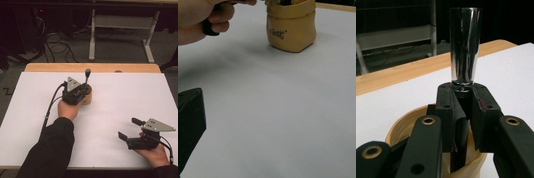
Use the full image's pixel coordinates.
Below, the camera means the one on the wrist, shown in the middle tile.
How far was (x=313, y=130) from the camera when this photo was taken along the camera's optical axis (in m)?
0.181

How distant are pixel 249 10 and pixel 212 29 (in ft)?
0.977

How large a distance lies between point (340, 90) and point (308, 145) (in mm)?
85

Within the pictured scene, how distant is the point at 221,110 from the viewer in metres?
0.226

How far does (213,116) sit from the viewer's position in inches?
8.68

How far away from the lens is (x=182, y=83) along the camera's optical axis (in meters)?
0.284

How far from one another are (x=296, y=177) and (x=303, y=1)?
267mm

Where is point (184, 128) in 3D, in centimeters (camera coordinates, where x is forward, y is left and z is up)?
(7.3, 3.2, -1.5)

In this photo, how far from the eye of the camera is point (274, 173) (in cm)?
15.5

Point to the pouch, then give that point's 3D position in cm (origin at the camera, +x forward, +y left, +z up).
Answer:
[290,22], at (27.4, -3.6, 9.9)

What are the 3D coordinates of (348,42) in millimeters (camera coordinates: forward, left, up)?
(306, -138, 79)

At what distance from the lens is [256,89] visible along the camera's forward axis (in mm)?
245

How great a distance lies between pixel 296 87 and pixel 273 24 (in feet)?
0.389

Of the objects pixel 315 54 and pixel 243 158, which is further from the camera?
pixel 315 54

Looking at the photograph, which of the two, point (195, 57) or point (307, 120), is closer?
point (307, 120)

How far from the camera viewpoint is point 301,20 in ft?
0.897

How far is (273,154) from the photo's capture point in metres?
0.169

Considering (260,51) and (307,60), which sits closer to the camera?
(307,60)
